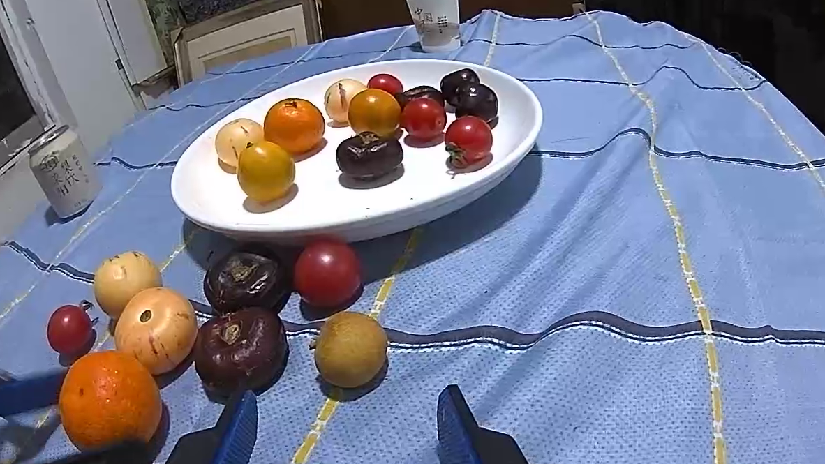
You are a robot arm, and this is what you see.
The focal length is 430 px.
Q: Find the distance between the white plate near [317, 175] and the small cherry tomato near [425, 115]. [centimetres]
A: I'd say 8.4 centimetres.
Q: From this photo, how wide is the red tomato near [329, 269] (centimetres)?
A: It's about 3.0 centimetres across.
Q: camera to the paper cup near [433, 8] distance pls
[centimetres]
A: Somewhere near 45.3 centimetres.
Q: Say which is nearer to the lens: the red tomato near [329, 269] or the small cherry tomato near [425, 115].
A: The red tomato is nearer the lens.
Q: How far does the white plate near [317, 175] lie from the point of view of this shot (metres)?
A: About 0.285 metres.
